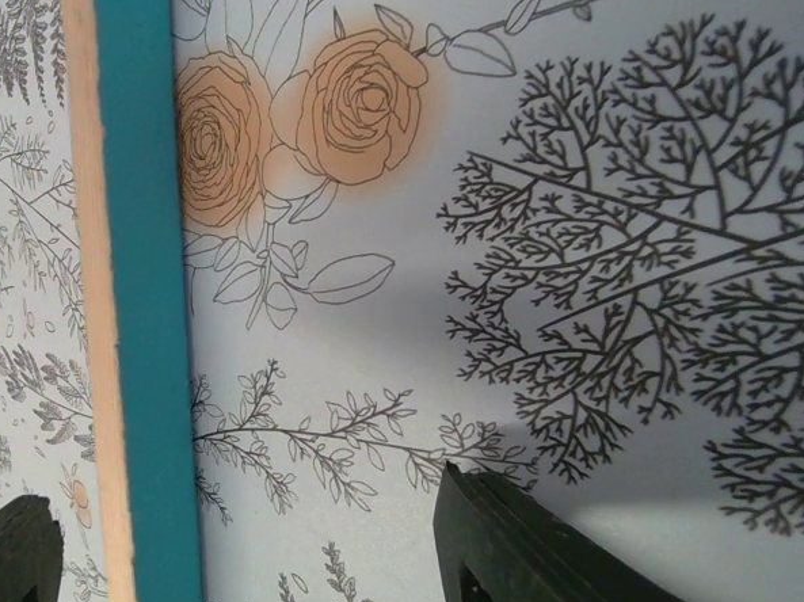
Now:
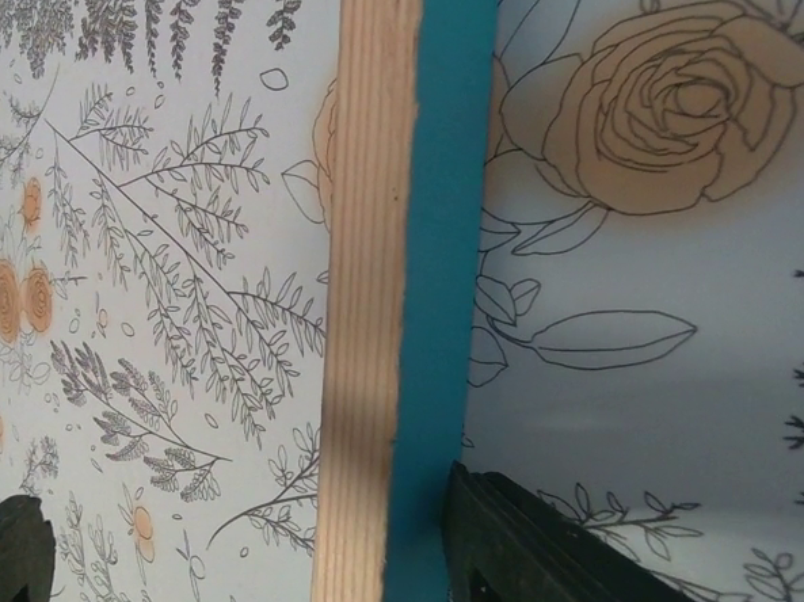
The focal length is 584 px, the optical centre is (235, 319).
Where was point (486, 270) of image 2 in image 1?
[275, 238]
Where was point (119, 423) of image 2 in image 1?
[53, 410]
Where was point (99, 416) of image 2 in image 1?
[37, 408]
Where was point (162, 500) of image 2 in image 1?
[91, 471]
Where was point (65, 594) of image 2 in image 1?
hidden
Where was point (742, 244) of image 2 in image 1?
[408, 198]
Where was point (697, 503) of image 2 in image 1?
[410, 389]
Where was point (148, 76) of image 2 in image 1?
[41, 106]
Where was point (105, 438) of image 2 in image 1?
[43, 426]
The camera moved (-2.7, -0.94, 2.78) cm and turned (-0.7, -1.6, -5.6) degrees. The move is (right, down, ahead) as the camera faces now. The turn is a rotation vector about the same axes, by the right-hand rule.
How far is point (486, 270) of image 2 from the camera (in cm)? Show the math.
Same point in image 1: (275, 238)
Lens distortion: small
Without the rotation = (275, 238) rotated by (0.7, 1.6, 5.6) degrees = (300, 236)
Shift in x = 300 - 486 = -186 px
Pixels from centre = 300 - 235 = 65 px
Depth = (focal length * move right - pixels from centre * move ahead) / shift = (584 * (-2.7) - 65 * 2.78) / (-186) = (-1576.8 - 180.7) / (-186) = -1757.5 / (-186) = 9.4 cm
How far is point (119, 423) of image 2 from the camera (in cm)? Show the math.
Same point in image 1: (53, 410)
Lens distortion: small
Without the rotation = (53, 410) rotated by (0.7, 1.6, 5.6) degrees = (63, 385)
Shift in x = 63 - 119 = -56 px
Pixels from centre = 63 - 235 = -172 px
Depth = (focal length * move right - pixels from centre * move ahead) / shift = (584 * (-2.7) - (-172) * 2.78) / (-56) = (-1576.8 - (-478.16)) / (-56) = -1098.64 / (-56) = 19.6 cm
